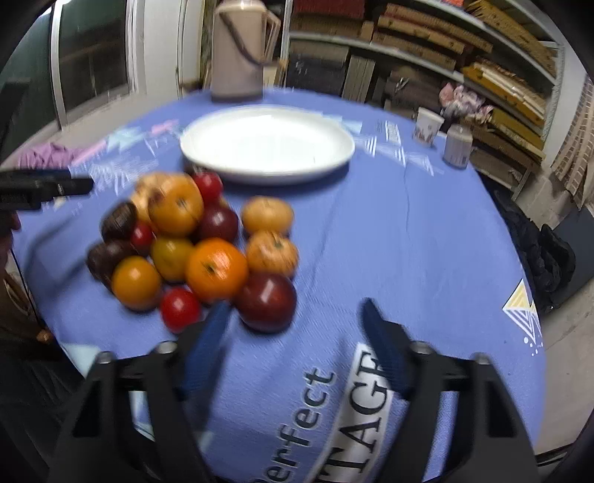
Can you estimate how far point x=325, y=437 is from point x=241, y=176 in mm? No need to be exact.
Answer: It comes to 241 millimetres.
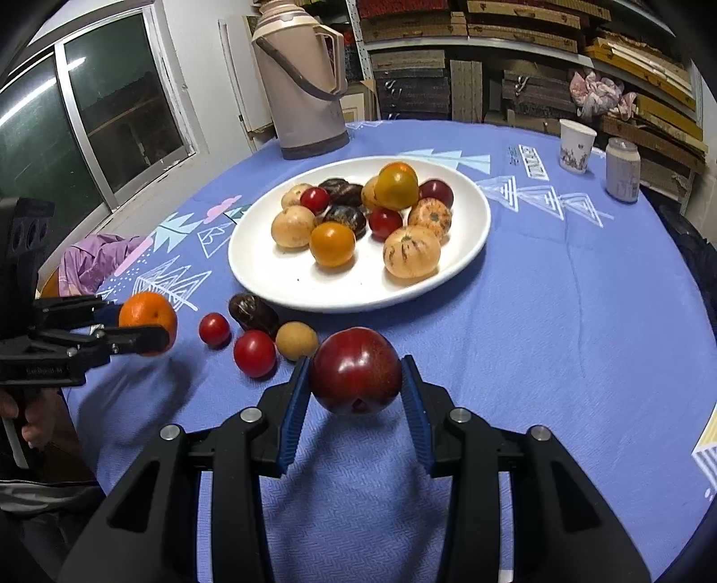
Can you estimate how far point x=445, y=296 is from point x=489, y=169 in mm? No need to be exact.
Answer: It comes to 278 millimetres.
